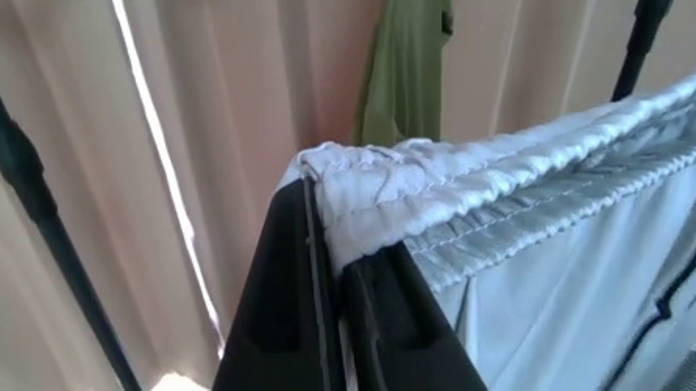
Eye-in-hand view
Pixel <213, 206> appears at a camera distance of 82 centimetres.
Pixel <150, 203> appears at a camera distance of 77 centimetres.
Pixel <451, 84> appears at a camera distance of 91 centimetres.
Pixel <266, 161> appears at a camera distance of 82 centimetres.
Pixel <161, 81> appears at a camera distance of 66 centimetres.
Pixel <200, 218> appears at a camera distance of 82 centimetres.
